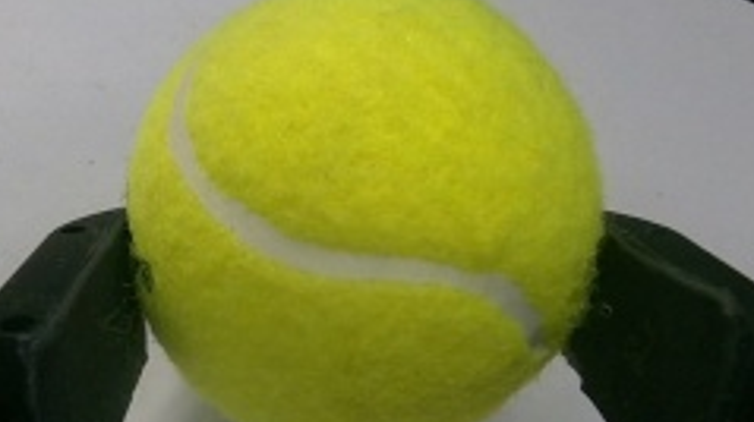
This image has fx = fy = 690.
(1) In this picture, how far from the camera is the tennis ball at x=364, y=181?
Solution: Roughly 6.5 centimeters from the viewpoint.
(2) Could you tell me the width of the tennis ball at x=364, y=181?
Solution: That'd be about 5.4 centimeters.
